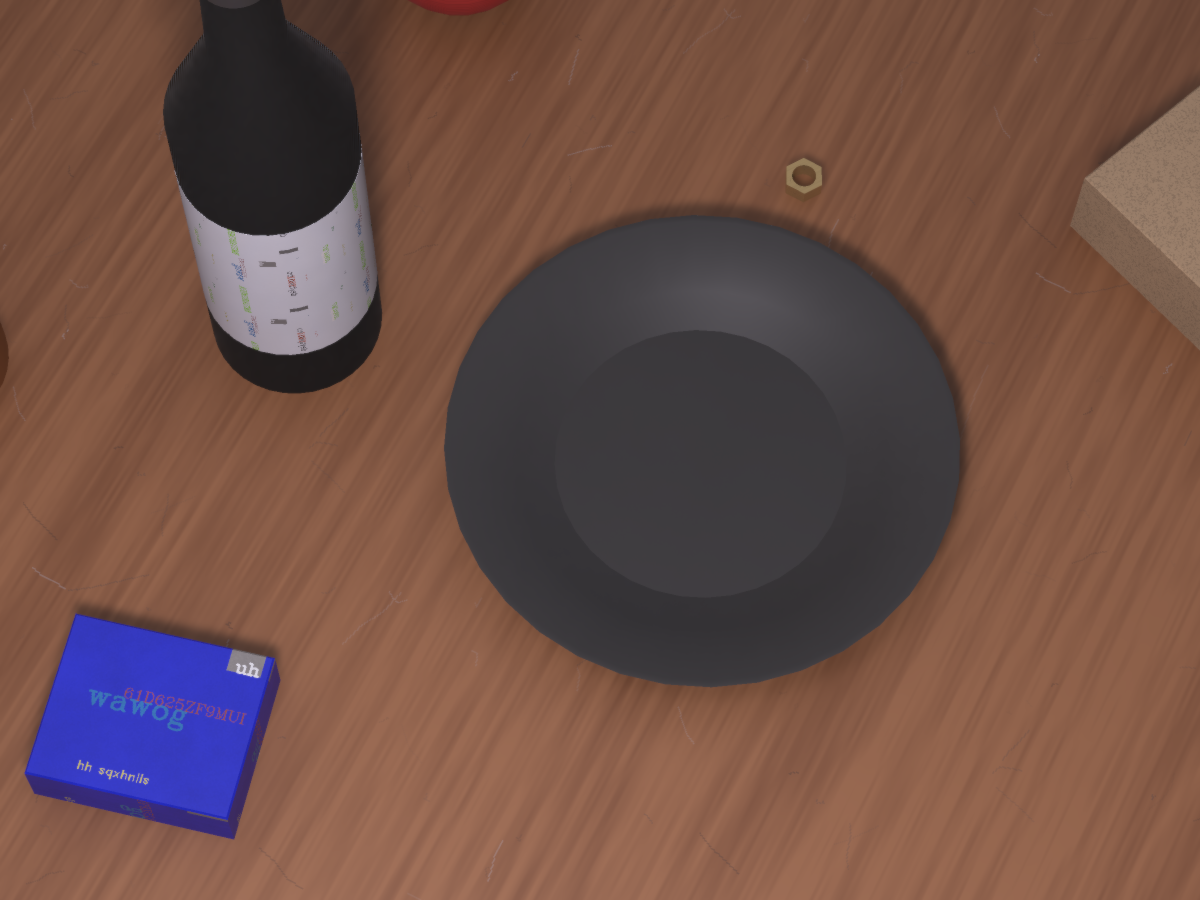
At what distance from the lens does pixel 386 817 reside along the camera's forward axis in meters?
1.331

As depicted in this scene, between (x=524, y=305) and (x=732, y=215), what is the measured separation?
111 mm

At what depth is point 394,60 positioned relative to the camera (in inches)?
58.22

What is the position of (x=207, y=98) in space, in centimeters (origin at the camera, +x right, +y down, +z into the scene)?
(-15.0, -13.4, 121.6)

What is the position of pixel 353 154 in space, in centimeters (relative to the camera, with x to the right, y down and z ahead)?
(-9.8, -11.8, 126.6)

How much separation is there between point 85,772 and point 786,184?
41.3 centimetres

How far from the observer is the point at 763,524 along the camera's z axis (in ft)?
4.532

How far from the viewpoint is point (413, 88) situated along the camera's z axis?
4.832ft

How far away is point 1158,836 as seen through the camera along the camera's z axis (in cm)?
133.0

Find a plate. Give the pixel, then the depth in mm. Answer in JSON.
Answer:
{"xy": [702, 451], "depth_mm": 1395}

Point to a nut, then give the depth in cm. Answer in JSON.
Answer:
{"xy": [806, 170], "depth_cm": 145.2}

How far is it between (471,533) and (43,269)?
0.240 meters

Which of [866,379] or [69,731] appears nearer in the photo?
[69,731]

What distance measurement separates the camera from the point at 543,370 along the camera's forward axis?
1.404 meters

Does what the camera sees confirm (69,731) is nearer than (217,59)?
No

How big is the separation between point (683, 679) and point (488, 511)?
4.49 inches

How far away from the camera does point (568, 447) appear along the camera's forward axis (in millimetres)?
1395

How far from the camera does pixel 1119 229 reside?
1.408 meters

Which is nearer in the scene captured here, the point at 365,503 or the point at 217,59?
the point at 217,59
